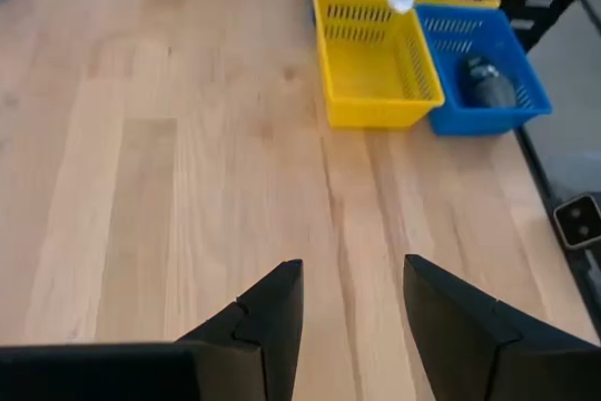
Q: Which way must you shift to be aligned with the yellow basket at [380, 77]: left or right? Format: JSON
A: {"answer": "right"}
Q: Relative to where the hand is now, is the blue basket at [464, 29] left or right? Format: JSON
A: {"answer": "right"}
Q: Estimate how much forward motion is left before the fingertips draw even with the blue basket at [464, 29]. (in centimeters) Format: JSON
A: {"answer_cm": 38.2}
